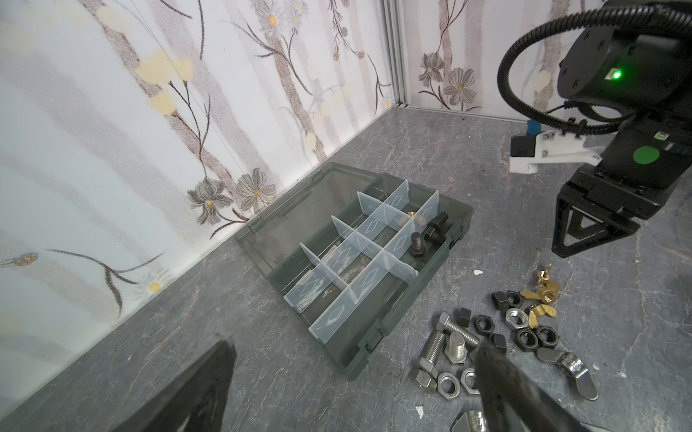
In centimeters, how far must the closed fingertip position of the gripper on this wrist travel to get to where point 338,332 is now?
28.0

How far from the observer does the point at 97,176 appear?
1.373ft

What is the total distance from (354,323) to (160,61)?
54.3 cm

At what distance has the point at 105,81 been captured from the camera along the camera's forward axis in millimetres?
392

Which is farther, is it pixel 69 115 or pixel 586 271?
pixel 69 115

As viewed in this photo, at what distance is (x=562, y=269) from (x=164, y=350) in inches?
24.91

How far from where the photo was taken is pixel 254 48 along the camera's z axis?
20.98 inches

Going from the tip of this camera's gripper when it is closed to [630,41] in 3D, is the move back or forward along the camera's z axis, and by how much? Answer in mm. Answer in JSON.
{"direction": "forward", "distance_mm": 77}

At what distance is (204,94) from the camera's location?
0.493 metres

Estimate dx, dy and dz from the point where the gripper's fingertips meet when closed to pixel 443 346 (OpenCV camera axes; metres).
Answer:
(0.114, 0.108, 0.211)

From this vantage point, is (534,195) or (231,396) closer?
(231,396)

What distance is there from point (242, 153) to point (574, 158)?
608 mm

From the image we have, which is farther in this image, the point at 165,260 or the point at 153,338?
the point at 165,260

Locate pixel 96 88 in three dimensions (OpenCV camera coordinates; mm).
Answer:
(-417, -189, 388)

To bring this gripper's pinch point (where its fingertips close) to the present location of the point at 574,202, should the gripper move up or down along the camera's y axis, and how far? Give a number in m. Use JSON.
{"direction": "up", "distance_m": 0.062}

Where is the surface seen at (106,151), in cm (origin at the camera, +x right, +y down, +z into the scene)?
(-43.1, -10.0, 41.7)

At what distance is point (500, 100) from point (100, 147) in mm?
914

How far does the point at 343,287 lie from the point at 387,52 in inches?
30.07

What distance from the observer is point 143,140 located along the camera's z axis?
44.7 cm

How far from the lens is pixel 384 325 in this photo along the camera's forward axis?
0.303 metres

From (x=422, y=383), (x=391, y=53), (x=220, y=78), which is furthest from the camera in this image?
(x=391, y=53)

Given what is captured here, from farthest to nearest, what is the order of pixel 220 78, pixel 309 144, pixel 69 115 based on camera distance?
1. pixel 309 144
2. pixel 220 78
3. pixel 69 115

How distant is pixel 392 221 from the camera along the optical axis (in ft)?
1.441

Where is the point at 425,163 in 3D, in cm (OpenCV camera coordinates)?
(17.0, -11.0, 57.5)

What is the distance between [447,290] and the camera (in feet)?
1.169

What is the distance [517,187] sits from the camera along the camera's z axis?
1.493ft

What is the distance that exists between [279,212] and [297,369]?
1.113 ft
